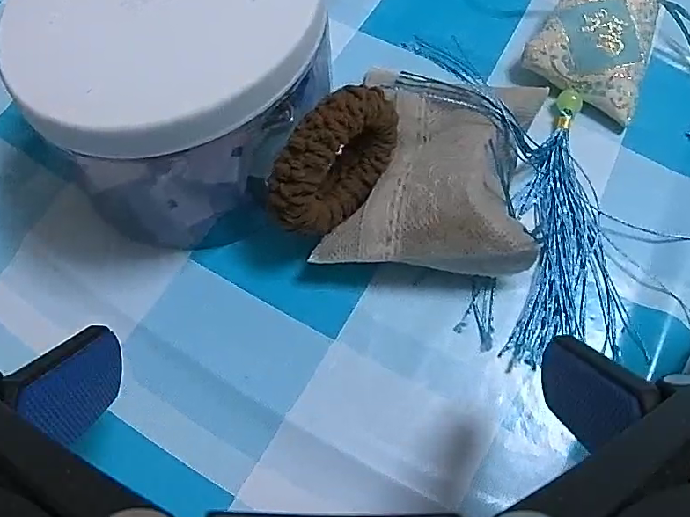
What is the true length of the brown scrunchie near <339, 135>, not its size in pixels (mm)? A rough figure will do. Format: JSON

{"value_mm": 48}

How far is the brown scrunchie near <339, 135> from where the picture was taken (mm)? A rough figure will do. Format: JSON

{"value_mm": 181}

